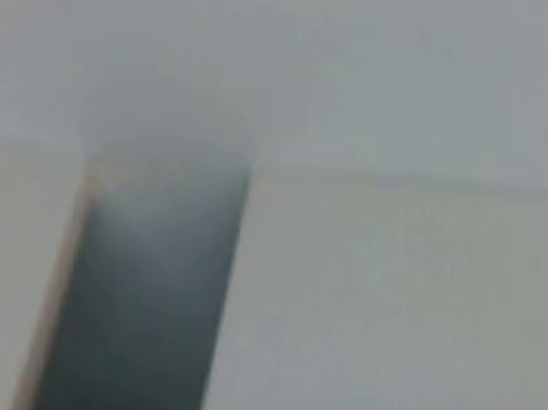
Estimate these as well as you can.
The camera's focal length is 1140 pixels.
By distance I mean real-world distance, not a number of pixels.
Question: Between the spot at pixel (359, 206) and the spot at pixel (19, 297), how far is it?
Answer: 19.4 cm.

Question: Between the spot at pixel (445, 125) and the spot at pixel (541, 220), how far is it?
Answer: 8.9 cm.

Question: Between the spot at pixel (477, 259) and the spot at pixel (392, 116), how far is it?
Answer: 9.0 cm.

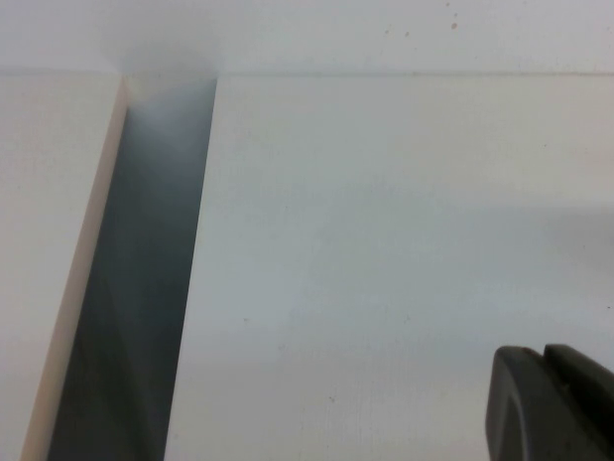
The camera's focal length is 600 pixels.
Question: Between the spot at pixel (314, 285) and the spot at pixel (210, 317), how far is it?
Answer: 6.5 cm.

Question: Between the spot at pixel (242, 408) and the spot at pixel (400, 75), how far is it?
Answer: 39.8 cm.

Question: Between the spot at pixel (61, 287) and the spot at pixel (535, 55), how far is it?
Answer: 47.4 cm.

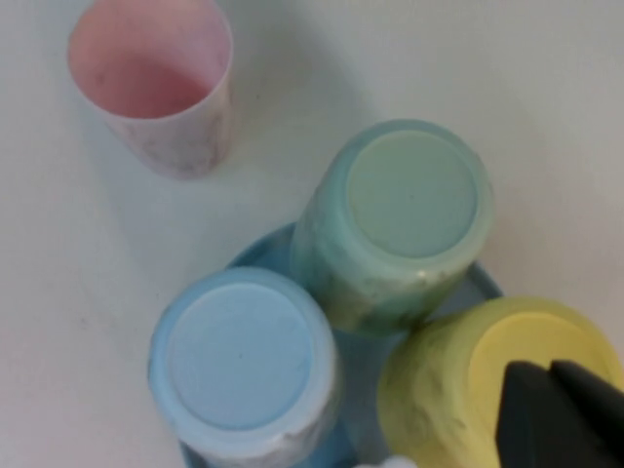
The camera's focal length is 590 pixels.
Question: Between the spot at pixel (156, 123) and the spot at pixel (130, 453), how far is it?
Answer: 17.2 cm.

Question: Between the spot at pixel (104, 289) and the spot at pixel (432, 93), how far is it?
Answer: 24.1 cm.

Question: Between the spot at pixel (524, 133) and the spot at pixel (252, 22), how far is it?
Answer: 19.5 cm.

